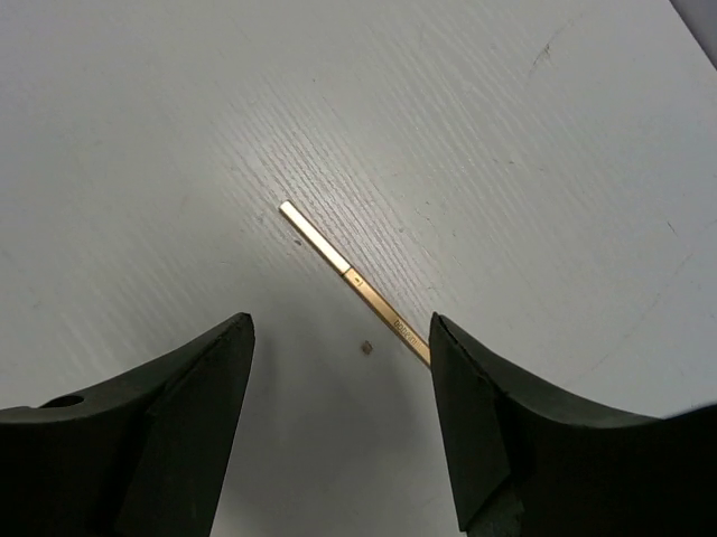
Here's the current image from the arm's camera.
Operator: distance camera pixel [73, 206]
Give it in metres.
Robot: The depth is 0.185 m.
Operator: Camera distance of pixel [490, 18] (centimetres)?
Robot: It's about 20.0 cm away.
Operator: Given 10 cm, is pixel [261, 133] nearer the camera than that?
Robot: no
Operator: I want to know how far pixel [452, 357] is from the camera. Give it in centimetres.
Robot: I'd say 11.6 cm.
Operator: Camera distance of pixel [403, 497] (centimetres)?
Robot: I'd estimate 19.7 cm.
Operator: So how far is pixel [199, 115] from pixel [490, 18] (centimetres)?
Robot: 13.9 cm
